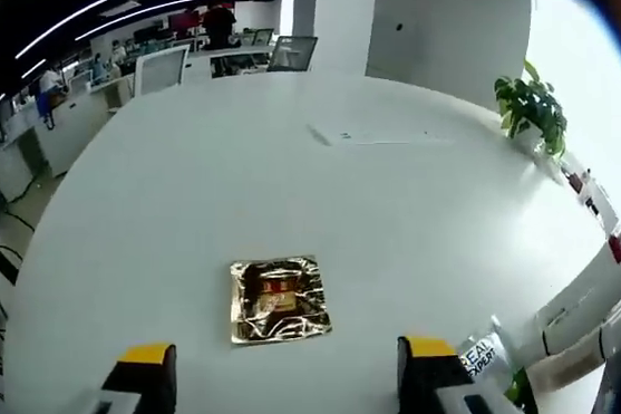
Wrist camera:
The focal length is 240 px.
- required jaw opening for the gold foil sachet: 6 centimetres
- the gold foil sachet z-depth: 15 centimetres
